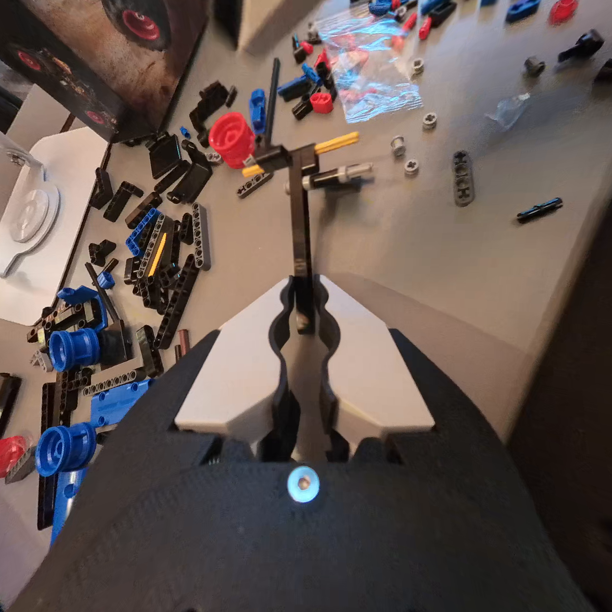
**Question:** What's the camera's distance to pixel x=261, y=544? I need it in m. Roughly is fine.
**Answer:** 0.04 metres

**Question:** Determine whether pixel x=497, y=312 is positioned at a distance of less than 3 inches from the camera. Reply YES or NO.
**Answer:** NO

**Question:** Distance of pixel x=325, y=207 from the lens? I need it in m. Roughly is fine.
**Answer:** 0.16 metres

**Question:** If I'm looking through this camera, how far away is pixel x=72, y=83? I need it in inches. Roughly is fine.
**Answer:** 8 inches

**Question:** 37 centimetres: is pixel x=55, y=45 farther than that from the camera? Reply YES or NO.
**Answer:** NO

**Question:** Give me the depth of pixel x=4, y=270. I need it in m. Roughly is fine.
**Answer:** 0.28 metres

